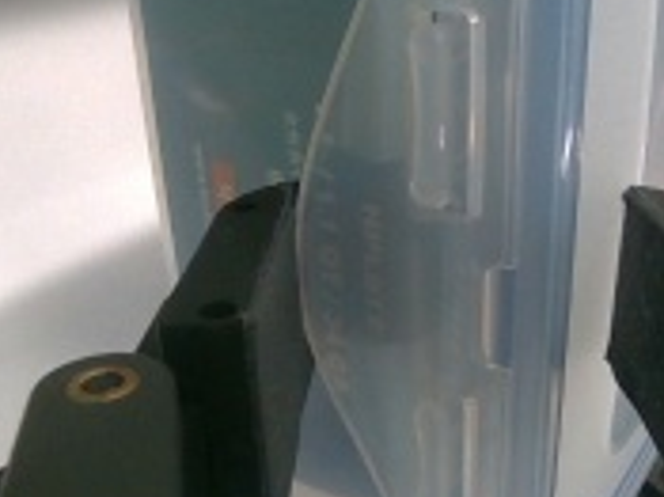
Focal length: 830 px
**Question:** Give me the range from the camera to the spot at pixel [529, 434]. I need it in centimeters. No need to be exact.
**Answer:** 11 cm

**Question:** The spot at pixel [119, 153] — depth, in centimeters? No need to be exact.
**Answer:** 24 cm

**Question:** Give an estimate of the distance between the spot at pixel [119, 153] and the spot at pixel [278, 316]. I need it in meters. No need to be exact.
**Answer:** 0.15 m

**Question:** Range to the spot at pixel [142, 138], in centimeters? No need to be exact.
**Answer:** 24 cm

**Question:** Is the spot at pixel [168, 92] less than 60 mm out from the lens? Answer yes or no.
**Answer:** no

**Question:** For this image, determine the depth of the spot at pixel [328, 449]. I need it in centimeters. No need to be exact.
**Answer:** 15 cm

